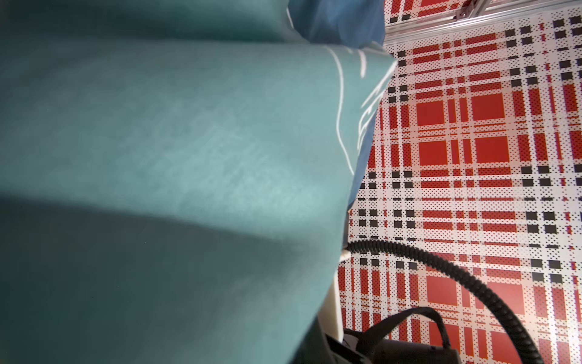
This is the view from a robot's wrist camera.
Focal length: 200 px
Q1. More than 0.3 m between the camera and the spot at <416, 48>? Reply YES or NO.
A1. YES

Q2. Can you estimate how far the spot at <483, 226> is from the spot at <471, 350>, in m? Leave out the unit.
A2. 0.306

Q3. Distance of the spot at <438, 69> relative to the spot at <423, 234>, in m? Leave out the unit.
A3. 0.460

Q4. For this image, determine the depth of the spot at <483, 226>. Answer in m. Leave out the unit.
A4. 0.537

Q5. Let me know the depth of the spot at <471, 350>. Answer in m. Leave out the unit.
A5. 0.530

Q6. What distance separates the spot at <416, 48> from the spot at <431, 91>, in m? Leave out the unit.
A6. 0.140

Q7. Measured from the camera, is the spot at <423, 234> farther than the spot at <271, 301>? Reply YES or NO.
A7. YES

